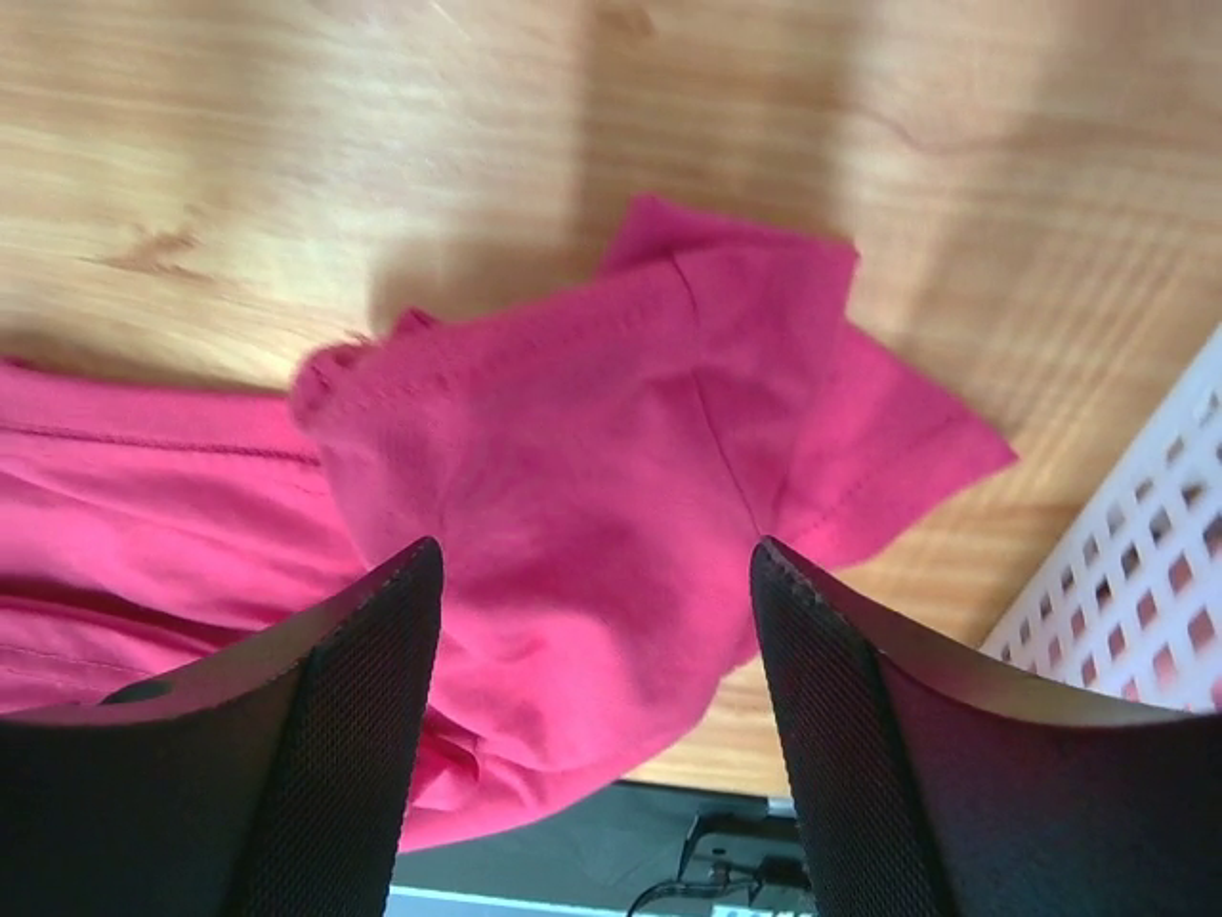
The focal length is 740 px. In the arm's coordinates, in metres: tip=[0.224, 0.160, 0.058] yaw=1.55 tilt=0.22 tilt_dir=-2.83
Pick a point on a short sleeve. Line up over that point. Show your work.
Short sleeve: pixel (841, 409)
Spot straight below the gripper: (603, 495)
Gap right in the image: about 0.054 m
Gap up in the image: about 0.010 m
Image right, in the arm's axes = (cos(yaw), sin(yaw)) = (cos(1.55), sin(1.55)) = (0.021, 1.000)
Image up, in the arm's axes = (-sin(yaw), cos(yaw)) = (-1.000, 0.021)
Move = gap right * image right + gap up * image up = 0.054 * (0.021, 1.000) + 0.010 * (-1.000, 0.021) = (-0.009, 0.054) m
New position = tip + move = (0.224, 0.160) + (-0.009, 0.054) = (0.215, 0.214) m
Length of the move = sqrt((-0.009)^2 + 0.054^2) = 0.055 m
Lined up before moving (within 0.02 m)? 0.055 >= 0.02, so no
